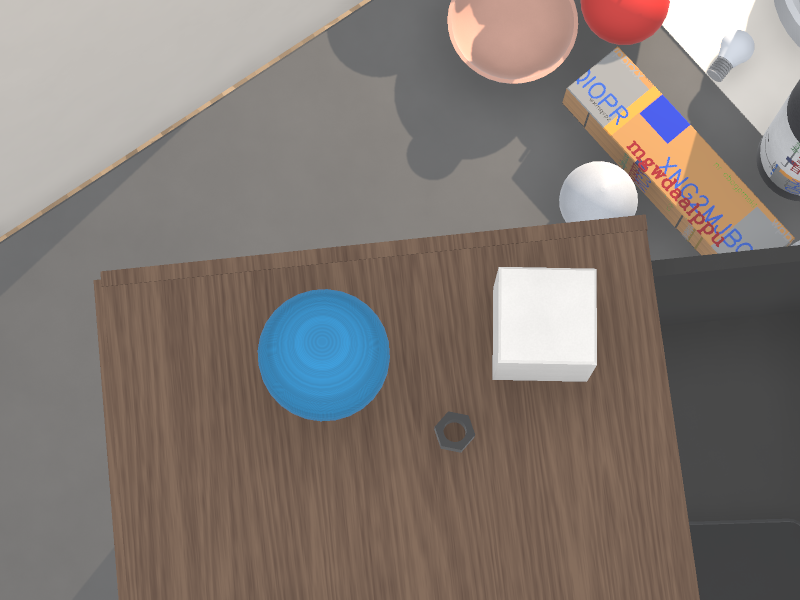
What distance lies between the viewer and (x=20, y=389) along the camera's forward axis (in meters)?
1.396

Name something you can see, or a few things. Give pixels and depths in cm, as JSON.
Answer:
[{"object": "ball", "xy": [597, 193], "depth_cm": 137.6}, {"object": "bowl", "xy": [513, 36], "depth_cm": 145.7}]

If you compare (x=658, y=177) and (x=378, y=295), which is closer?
(x=378, y=295)

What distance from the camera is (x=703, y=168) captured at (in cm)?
140.2

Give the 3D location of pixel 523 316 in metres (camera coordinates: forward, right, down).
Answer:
(0.842, 0.054, 0.007)

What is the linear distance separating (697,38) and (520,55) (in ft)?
0.443

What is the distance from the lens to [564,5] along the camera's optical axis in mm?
1443

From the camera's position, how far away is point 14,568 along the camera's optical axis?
1.368 m

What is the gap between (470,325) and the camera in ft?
2.901

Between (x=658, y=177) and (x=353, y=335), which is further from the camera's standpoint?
(x=658, y=177)

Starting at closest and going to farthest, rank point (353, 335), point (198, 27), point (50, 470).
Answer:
point (353, 335) → point (50, 470) → point (198, 27)

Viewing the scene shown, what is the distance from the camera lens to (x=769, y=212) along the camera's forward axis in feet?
4.577

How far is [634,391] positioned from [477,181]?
0.574 meters

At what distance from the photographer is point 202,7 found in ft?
6.940

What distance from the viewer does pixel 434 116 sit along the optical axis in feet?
4.744

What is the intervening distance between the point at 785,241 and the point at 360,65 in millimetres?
341

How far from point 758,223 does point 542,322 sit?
58.9cm

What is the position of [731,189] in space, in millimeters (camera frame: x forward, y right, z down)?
(1398, 240, -80)
